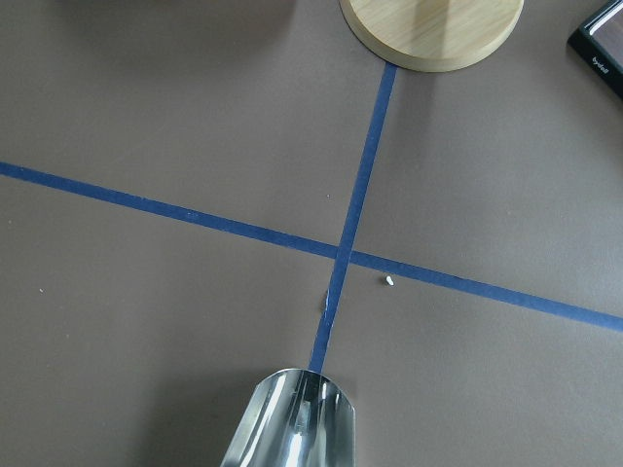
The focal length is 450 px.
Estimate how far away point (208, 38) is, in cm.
36.5
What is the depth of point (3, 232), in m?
0.346
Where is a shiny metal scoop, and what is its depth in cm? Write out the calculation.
Location: (297, 423)
Edges: (242, 417), (353, 417)
Apparent span = 353 - 242 = 111 px
True span ~ 7.8 cm
Depth = focal length * true span / apparent span = 450 * 7.8 / 111 = 31.6 cm
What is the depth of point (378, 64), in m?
0.362
